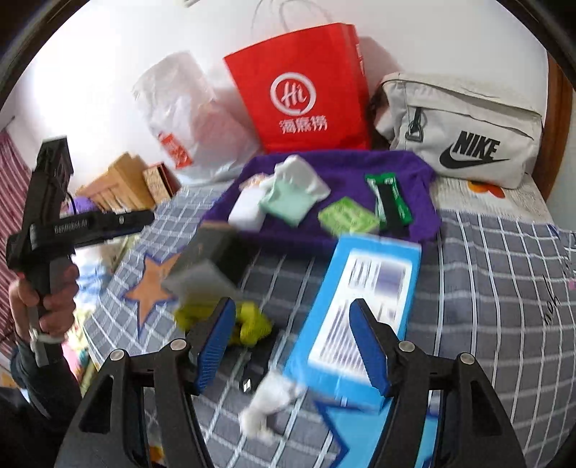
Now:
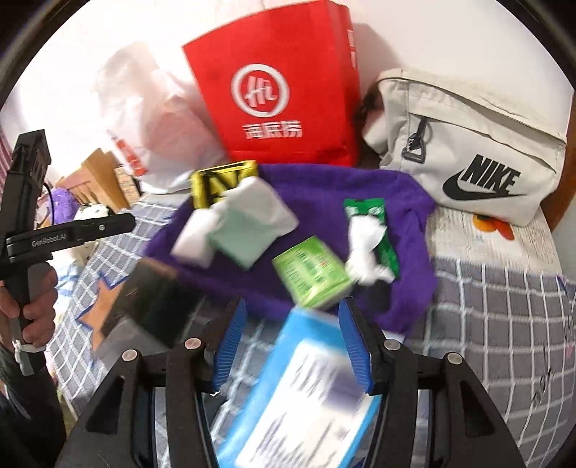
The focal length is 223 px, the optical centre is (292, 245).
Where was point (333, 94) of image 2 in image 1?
[350, 95]
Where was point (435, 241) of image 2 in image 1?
[438, 200]
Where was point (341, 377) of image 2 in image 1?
[383, 271]
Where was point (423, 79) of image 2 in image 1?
[415, 78]
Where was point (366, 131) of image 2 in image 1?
[377, 122]
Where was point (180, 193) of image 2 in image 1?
[221, 182]
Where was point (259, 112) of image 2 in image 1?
[292, 111]
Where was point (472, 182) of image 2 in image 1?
[461, 153]
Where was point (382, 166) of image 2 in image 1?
[391, 149]
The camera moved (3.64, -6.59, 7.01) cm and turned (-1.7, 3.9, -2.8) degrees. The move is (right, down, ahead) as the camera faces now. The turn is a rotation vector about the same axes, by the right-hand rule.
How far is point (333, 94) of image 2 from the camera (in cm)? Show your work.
Match in image 1: (350, 95)
Lens distortion: too large to triangulate
Depth ~ 22.5 cm
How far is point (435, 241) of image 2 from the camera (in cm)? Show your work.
Match in image 1: (438, 200)
Lens distortion: too large to triangulate
Depth ~ 23.7 cm
